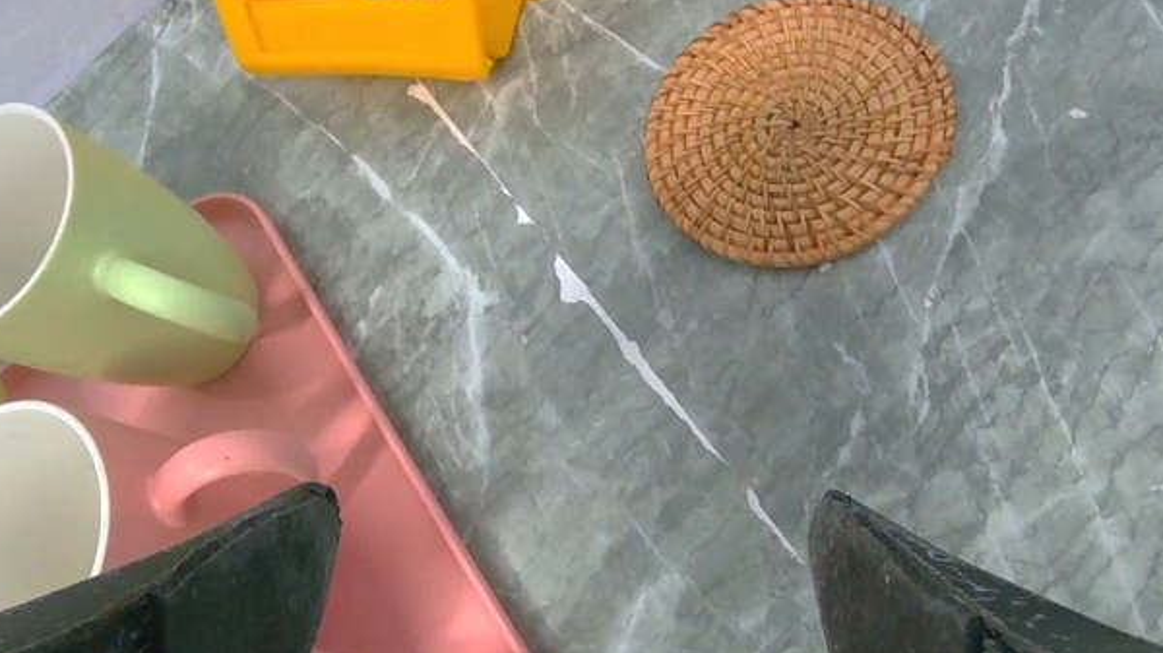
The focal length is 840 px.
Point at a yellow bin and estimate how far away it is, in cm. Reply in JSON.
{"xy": [305, 24], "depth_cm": 32.9}
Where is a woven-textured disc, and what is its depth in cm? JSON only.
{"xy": [801, 117], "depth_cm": 29.3}
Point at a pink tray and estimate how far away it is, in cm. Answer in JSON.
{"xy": [419, 624], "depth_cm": 29.3}
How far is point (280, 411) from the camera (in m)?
0.333
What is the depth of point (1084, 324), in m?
0.253
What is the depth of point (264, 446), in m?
0.233
